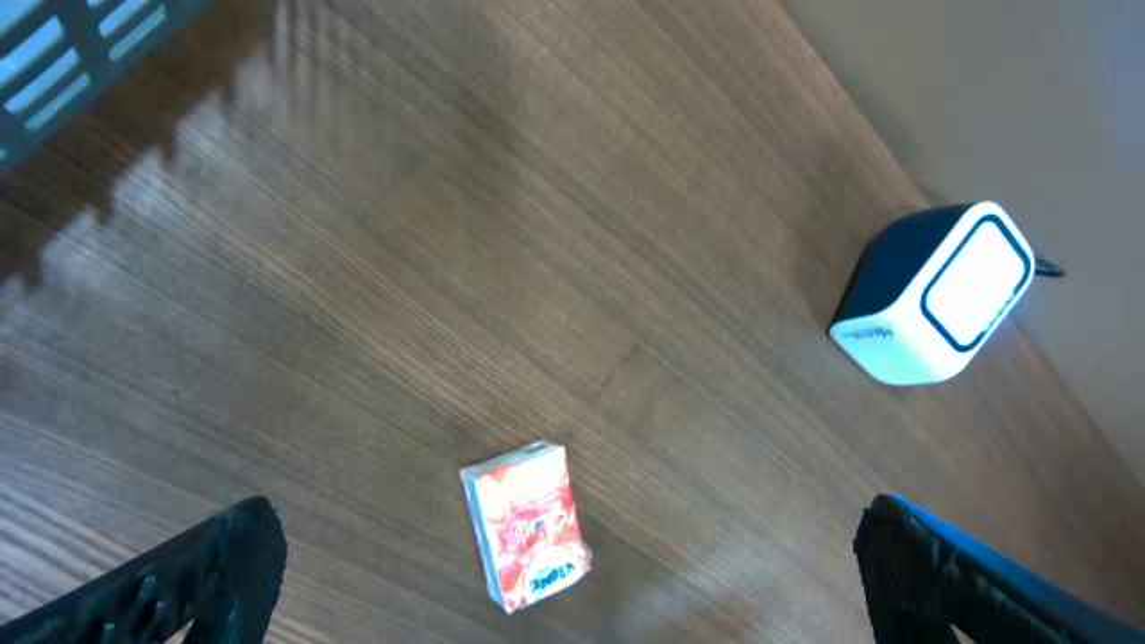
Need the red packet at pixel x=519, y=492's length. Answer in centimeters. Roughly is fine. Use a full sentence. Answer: The longest visible dimension of the red packet at pixel x=519, y=492 is 8 centimeters.
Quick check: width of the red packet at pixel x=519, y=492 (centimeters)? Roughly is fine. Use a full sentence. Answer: From the image, the width of the red packet at pixel x=519, y=492 is estimated at 5 centimeters.
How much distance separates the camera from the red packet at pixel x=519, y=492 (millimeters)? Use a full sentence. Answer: The depth of the red packet at pixel x=519, y=492 is 292 millimeters.
